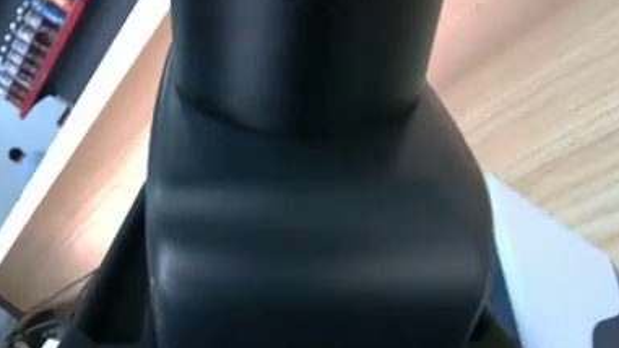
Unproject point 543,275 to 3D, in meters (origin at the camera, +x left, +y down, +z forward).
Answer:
(-0.059, 0.026, 0.144)

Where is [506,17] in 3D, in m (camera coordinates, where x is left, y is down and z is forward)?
(-0.108, -0.087, 0.319)

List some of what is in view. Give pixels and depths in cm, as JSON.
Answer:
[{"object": "scanner", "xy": [556, 303], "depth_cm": 14.1}, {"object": "dark bottle", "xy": [47, 12], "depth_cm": 193.8}]

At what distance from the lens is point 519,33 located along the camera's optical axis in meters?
0.301

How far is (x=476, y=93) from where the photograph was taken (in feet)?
0.990

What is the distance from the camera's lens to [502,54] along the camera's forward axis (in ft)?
0.994

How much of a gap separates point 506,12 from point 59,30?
2.037 meters

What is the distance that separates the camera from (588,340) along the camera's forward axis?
0.467ft

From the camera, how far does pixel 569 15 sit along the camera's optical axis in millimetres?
278

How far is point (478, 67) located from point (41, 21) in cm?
207.6

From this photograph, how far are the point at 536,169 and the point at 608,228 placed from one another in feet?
0.151

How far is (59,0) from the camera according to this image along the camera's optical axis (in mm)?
1905

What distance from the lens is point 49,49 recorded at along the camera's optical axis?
2028 mm

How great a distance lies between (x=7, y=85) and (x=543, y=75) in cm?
239.7

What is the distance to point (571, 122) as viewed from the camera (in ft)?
0.790
